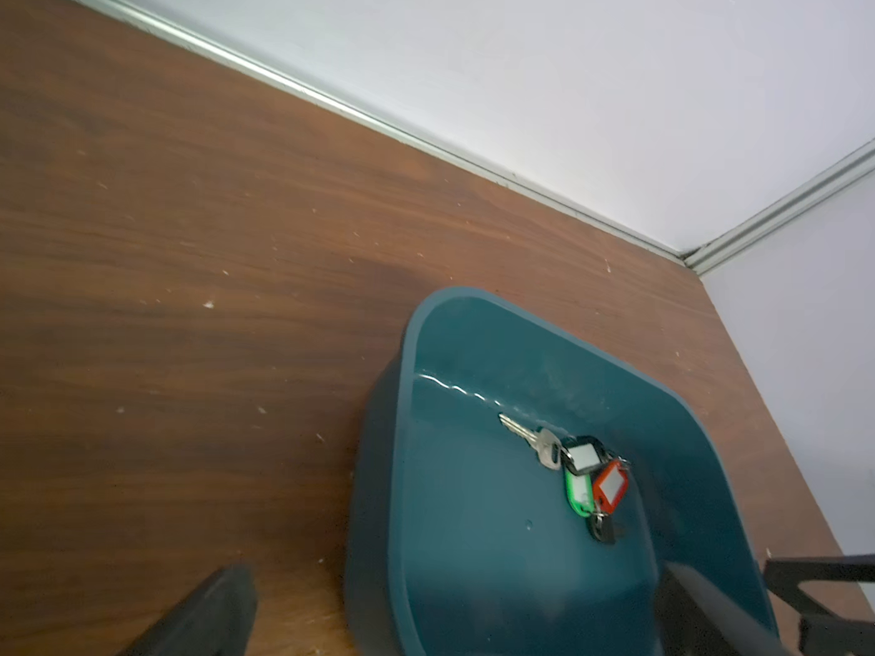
[request] Is the tool center point of the end effector to the right of the red tag located at (x=613, y=480)?
[A] Yes
[B] No
[reply] [B]
[request] Moving the teal storage box located at (x=484, y=586) toward the red tag located at (x=613, y=480): up or down, as seen in the picture?
[A] down
[B] up
[reply] [B]
[request] Can you say whether the teal storage box located at (x=484, y=586) must move left to come in line with the gripper, which is not moving?
[A] No
[B] Yes
[reply] [B]
